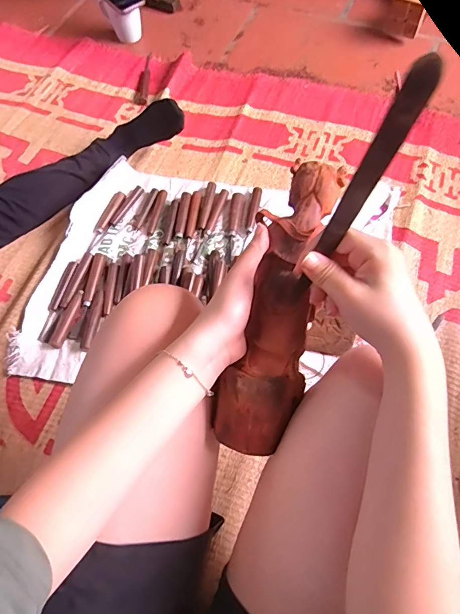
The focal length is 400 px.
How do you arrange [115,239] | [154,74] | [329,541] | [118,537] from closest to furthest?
[329,541], [118,537], [115,239], [154,74]

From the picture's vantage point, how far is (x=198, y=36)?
1128mm

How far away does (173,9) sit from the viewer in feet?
3.837

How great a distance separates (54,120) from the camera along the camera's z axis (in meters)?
1.004

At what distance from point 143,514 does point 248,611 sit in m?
0.123

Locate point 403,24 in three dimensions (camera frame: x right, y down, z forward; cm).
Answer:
(45.0, -73.3, 104.2)

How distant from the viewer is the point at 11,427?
0.679 metres

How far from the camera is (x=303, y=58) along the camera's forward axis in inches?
42.83

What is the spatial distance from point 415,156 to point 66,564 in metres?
0.951

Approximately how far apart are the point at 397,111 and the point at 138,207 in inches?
27.48

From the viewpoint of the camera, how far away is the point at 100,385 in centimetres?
36.3

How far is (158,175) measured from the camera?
900 mm

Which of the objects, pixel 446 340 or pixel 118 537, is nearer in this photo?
pixel 118 537

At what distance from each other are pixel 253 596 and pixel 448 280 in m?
0.646

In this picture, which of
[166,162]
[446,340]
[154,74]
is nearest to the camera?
[446,340]

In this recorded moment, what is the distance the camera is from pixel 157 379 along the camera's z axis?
325 mm

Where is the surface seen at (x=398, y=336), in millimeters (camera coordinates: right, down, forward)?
(115, 20, 273)

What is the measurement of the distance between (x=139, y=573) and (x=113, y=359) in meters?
0.187

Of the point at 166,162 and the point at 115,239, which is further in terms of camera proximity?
the point at 166,162

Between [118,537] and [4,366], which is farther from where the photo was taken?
[4,366]

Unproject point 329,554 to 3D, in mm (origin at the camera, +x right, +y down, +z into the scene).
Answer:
(76, 188, 304)

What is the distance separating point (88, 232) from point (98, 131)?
1.033ft

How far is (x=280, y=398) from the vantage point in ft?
1.172
